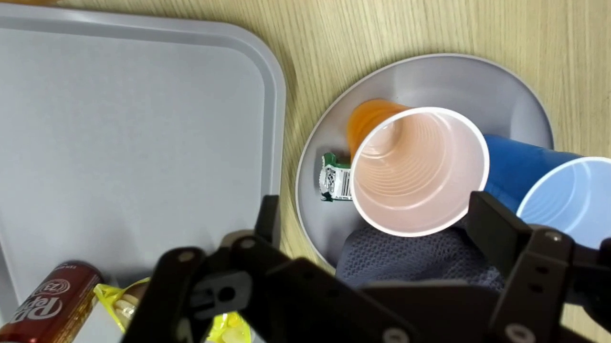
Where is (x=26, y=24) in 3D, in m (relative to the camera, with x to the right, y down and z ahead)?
(-0.227, -0.115, 0.279)

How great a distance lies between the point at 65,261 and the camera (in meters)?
0.375

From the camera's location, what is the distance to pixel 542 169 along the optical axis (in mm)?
250

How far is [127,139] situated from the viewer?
0.328 m

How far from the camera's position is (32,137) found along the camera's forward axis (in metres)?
0.322

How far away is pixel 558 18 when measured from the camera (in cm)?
31.4

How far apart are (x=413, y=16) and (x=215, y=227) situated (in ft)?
0.925

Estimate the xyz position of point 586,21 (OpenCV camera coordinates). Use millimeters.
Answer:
(252, -133, 316)

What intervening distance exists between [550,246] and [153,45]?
309 mm

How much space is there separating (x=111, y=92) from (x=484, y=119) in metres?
0.350

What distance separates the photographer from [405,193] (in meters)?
0.286

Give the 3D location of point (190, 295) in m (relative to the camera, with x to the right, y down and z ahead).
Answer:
(-0.032, 0.034, 0.094)

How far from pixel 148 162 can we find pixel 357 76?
216 mm

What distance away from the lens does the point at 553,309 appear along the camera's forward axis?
75mm

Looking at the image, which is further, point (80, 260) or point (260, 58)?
point (80, 260)

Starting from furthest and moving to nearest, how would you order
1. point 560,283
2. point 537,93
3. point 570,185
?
1. point 537,93
2. point 570,185
3. point 560,283

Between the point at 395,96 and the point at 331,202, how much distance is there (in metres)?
0.125

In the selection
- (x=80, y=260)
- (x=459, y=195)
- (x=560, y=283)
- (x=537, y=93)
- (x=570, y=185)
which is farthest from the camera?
(x=80, y=260)

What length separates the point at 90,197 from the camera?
34.8 cm

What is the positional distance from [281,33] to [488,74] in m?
0.192

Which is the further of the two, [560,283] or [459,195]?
[459,195]

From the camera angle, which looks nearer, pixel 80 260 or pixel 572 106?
pixel 572 106

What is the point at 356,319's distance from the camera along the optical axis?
73 millimetres
